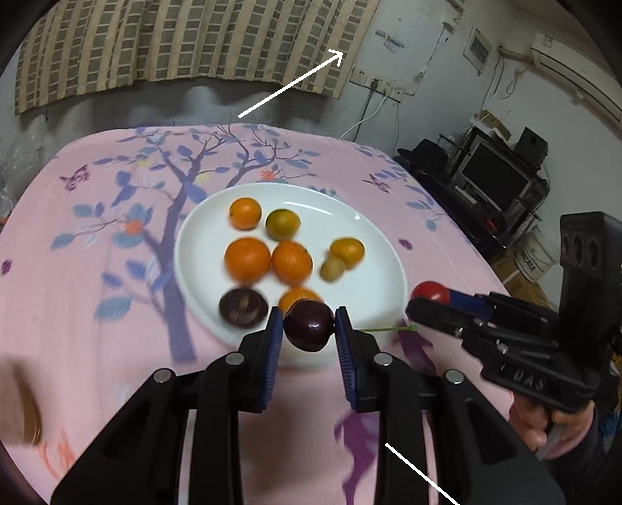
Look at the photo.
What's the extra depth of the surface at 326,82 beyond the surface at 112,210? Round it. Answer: About 51 cm
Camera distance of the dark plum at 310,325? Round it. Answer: About 12 cm
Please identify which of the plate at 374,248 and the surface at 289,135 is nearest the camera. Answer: The plate at 374,248
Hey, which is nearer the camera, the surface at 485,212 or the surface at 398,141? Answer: The surface at 485,212
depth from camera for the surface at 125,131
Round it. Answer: About 36 cm
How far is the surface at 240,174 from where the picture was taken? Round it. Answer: About 36 cm
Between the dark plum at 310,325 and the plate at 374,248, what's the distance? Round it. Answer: About 22 cm
